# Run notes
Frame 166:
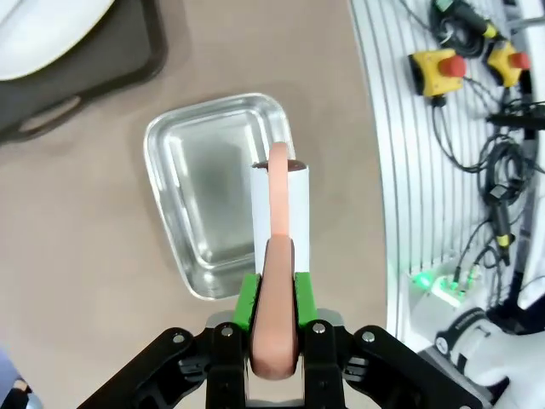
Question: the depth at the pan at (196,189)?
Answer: The depth is 12.4 in.

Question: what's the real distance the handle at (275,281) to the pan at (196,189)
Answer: Close to 7.9 in.

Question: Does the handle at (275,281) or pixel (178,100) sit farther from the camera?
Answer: Pixel (178,100) is the more distant one.

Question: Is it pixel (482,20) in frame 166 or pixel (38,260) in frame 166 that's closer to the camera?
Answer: That would be pixel (38,260) in frame 166.

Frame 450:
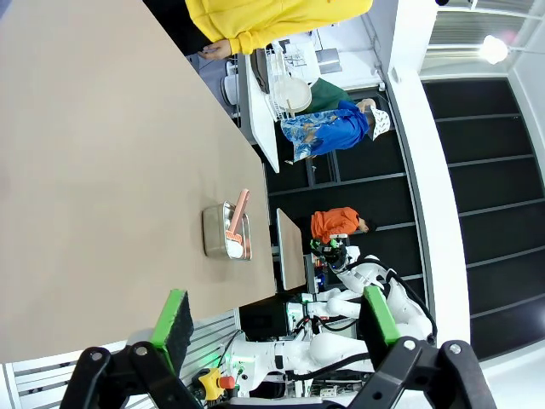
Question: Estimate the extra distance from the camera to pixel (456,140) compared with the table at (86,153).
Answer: Roughly 164.6 in farther from the camera.

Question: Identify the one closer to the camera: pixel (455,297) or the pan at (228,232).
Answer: The nearer one is the pan at (228,232).

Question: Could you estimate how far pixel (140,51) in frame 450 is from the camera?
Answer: Roughly 18.3 in from the viewpoint.

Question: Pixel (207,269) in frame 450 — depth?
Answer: The camera is 25.2 in from pixel (207,269) in frame 450.

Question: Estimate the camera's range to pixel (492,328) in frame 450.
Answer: Estimated at 148.2 in.

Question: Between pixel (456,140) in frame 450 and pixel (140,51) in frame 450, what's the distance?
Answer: Just about 210.1 in.

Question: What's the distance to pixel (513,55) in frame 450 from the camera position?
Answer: The depth is 147.7 in.

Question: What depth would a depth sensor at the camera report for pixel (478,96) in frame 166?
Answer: Maybe 20.6 in.

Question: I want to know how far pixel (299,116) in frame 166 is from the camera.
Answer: Roughly 12.6 in.

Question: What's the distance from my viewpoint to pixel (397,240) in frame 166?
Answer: Approximately 22.1 in.

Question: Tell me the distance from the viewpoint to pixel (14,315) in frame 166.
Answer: About 11.8 in.

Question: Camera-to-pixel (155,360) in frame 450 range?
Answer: Depth: 3.6 in.

